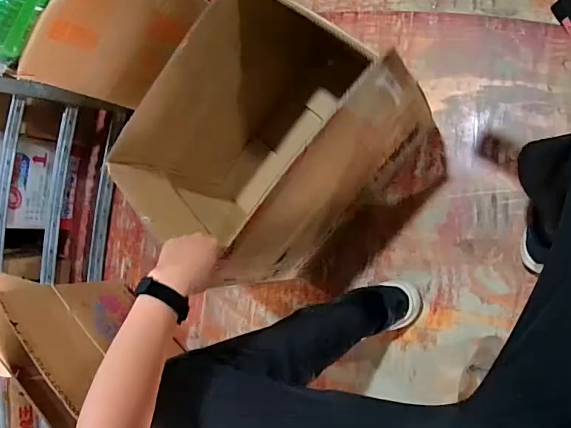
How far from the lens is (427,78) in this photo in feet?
2.98

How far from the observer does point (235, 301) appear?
1084 millimetres

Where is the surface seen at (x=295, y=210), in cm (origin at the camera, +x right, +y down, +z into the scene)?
(1.5, -0.5, 70.0)

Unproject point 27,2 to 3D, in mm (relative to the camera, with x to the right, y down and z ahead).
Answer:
(-412, -361, 598)

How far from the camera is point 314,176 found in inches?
26.27

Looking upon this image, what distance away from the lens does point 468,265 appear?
2.758 feet

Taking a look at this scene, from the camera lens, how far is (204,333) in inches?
44.78

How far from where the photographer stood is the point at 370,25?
0.98 meters

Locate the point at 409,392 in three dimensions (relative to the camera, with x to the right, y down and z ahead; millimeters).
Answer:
(260, 368, 876)

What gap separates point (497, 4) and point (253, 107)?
0.59 metres

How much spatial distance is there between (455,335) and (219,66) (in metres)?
0.68

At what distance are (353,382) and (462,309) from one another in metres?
0.28

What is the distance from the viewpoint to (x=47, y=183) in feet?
4.21

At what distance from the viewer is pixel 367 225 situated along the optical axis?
94.0 cm

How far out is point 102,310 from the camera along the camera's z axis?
101.3cm
